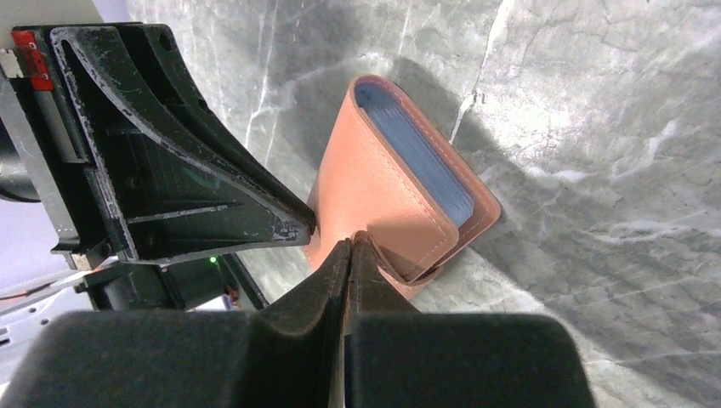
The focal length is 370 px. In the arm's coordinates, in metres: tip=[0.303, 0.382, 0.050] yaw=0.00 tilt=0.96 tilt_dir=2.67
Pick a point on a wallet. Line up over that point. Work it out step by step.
Wallet: at (399, 190)
Going straight down, the gripper lands at: (414, 220)
Offset right in the picture ≈ 0.015 m (measured in the arm's xy plane; from this camera angle, the point appears left of the landing spot)
Offset up in the picture ≈ 0.029 m
Picture right, in the arm's axes = (cos(yaw), sin(yaw)) = (cos(0.00), sin(0.00)) = (1.000, 0.000)
Picture up, in the arm's axes = (-sin(yaw), cos(yaw)) = (0.000, 1.000)
Move = offset right × picture right + offset up × picture up = 0.015 × (1.000, 0.000) + 0.029 × (0.000, 1.000) = (0.015, 0.029) m
Goal = tip + move = (0.303, 0.382) + (0.015, 0.029) = (0.318, 0.411) m
Distance to move = √(0.015² + 0.029²) = 0.033 m
Lined up before moving (within 0.02 m)? 0.033 ≥ 0.02, so no
